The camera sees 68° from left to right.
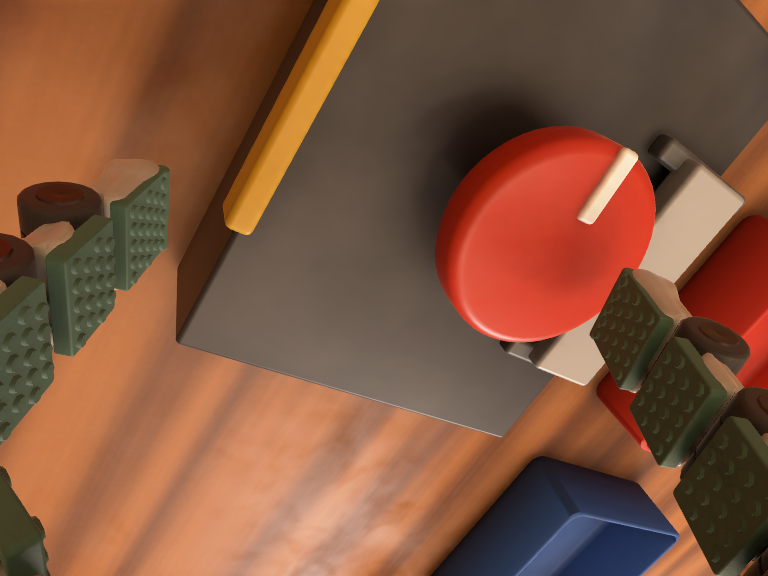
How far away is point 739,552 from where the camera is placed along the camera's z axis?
0.314ft

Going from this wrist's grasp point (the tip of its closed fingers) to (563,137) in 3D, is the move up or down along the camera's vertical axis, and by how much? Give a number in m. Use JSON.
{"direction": "up", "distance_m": 0.030}

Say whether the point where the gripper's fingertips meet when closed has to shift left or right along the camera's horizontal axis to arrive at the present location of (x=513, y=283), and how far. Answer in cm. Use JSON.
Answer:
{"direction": "right", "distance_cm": 3.4}

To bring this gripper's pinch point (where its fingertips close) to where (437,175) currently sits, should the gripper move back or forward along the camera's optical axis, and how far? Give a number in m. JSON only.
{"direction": "forward", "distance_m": 0.029}

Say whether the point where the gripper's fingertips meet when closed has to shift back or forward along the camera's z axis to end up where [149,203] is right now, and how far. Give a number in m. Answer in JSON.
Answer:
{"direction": "back", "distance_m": 0.019}

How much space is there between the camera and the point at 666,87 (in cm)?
18.6

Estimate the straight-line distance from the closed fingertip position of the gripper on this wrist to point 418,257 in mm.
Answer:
44

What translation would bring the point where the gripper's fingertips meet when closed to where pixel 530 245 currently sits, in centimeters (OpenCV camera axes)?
(3.8, -0.3, 0.9)

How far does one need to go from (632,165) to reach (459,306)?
0.195 feet

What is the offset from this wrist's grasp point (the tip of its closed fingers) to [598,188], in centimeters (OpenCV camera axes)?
(5.4, -1.8, 0.4)

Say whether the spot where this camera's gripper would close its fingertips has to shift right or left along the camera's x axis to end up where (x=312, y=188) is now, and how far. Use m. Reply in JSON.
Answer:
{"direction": "left", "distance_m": 0.024}

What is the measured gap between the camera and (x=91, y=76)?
0.182 meters

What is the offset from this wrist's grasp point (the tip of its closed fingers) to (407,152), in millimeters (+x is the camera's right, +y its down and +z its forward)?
(4, -32, 22)

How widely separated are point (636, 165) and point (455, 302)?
61 mm

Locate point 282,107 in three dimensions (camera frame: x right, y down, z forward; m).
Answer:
(-0.025, -0.045, 0.143)

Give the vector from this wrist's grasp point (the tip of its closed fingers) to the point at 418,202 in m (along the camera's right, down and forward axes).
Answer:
(0.008, -0.019, 0.032)

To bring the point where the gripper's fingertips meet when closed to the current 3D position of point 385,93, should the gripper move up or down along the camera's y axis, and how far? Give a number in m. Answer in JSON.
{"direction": "up", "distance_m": 0.046}

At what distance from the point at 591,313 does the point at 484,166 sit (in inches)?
2.44

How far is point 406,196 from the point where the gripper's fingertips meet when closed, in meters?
0.036

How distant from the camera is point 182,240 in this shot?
0.219 m
